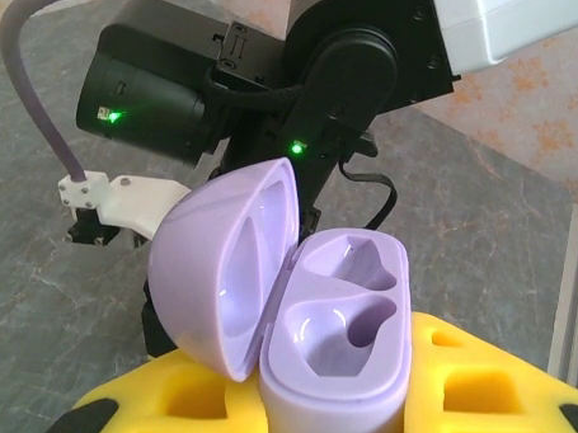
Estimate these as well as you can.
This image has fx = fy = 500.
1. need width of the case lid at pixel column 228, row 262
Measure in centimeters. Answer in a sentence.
The case lid at pixel column 228, row 262 is roughly 2.3 centimeters across.
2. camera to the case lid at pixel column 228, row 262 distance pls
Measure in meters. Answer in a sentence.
The case lid at pixel column 228, row 262 lies at roughly 0.068 meters from the camera.
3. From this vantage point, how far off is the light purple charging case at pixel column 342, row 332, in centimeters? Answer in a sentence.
From the lens, the light purple charging case at pixel column 342, row 332 is about 7.6 centimeters away.
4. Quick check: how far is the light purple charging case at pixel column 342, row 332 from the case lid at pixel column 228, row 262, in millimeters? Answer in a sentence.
The distance separating the light purple charging case at pixel column 342, row 332 and the case lid at pixel column 228, row 262 is roughly 21 millimeters.
